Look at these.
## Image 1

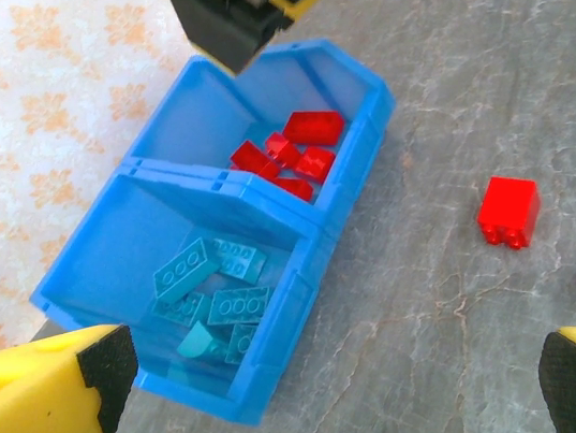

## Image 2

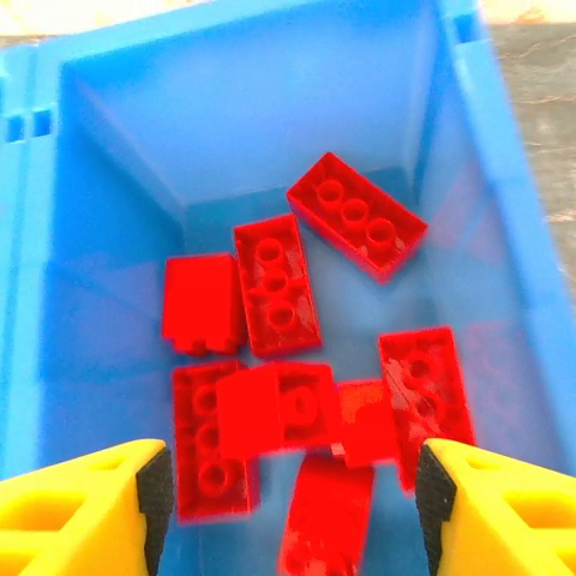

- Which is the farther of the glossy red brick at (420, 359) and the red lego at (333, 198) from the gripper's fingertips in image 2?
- the red lego
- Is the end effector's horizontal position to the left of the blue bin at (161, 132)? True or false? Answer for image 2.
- false
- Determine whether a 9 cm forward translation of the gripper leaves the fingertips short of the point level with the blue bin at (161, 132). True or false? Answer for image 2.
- true
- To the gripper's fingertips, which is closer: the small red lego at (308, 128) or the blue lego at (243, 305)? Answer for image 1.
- the blue lego
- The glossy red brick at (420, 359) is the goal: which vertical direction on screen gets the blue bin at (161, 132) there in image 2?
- down
